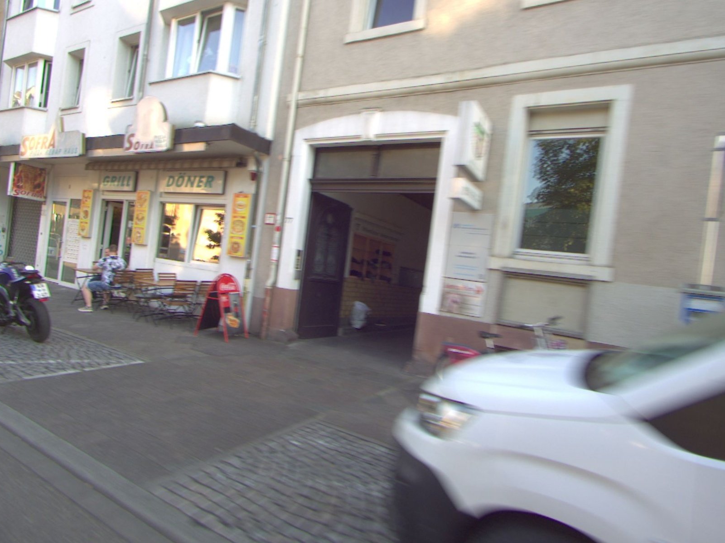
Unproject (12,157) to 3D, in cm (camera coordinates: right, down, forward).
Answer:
(-955, -298, 1204)

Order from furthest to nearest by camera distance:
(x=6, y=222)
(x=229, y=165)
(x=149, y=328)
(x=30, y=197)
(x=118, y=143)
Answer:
(x=6, y=222) → (x=30, y=197) → (x=118, y=143) → (x=229, y=165) → (x=149, y=328)

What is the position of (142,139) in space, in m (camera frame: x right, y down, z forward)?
(-4.34, -2.49, 8.74)

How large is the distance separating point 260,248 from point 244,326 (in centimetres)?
147

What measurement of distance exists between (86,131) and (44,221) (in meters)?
3.23

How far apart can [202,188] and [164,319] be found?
272 centimetres

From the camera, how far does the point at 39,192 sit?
41.7ft

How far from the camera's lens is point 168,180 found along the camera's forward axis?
10019 millimetres

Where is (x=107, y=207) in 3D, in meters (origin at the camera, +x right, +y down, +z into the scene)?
(-6.75, -1.64, 11.68)

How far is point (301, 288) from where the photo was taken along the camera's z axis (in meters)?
8.23

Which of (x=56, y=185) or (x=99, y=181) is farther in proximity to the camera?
(x=56, y=185)

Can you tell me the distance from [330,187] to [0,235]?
13.4m

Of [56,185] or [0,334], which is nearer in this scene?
[0,334]

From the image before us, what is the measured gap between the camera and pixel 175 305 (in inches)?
324

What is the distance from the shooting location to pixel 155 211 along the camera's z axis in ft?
33.9

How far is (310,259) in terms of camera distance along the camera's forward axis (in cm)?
841

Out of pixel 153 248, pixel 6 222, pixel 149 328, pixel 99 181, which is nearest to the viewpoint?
pixel 149 328

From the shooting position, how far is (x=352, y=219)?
9.69 metres

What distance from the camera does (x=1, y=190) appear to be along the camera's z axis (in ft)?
48.3

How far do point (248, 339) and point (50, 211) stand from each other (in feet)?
29.6

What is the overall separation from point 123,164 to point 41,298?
5.79 m

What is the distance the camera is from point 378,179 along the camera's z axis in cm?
744

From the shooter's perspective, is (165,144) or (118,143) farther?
(118,143)
